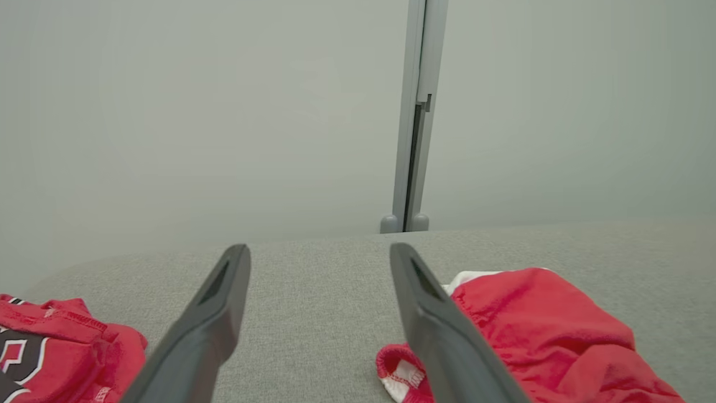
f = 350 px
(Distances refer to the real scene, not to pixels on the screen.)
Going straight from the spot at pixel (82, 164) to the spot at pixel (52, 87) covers 14.9 cm.
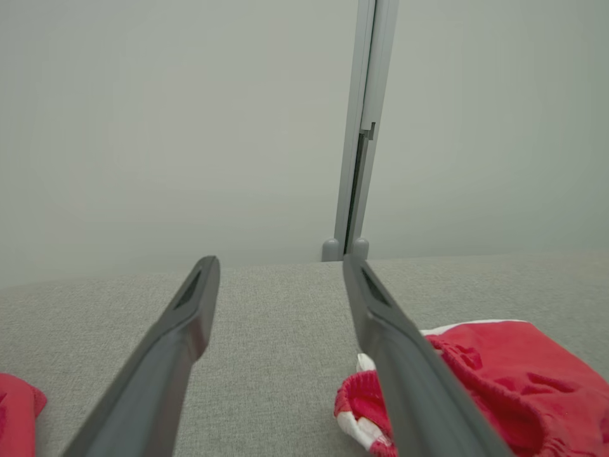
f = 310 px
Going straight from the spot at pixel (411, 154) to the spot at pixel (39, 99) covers 73.1 cm.
